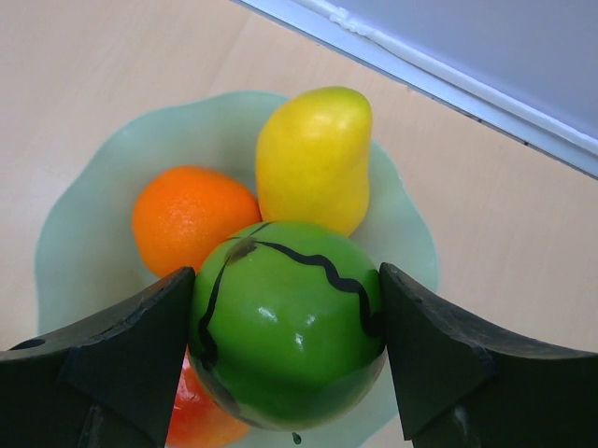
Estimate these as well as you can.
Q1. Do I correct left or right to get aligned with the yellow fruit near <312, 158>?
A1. Hmm, right.

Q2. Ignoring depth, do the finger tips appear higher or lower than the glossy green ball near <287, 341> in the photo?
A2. In the photo, the finger tips appear higher than the glossy green ball near <287, 341>.

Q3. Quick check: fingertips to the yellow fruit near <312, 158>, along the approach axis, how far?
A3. Approximately 5.1 cm.

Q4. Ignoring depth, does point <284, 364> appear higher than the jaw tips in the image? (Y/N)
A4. N.

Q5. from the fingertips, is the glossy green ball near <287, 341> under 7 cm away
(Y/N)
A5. Y

